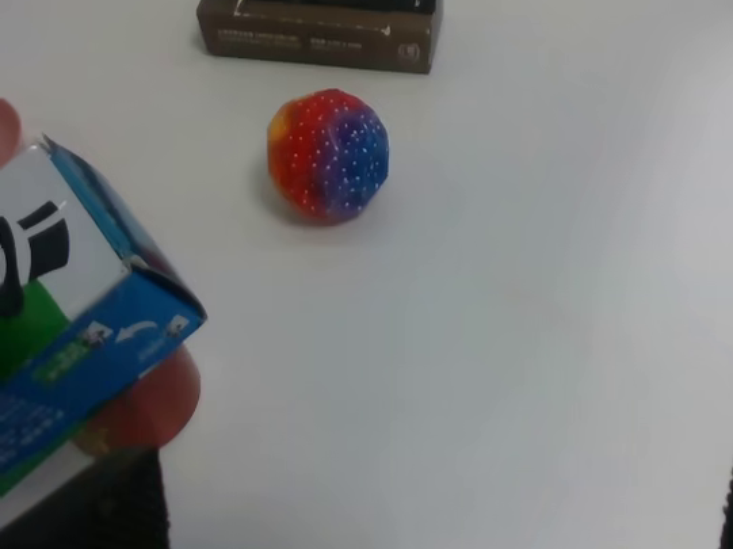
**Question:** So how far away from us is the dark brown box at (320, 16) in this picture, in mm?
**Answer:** around 423mm

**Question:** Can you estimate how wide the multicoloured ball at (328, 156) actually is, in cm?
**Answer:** around 5.3cm

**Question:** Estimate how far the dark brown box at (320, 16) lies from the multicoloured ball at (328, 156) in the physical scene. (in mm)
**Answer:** around 115mm

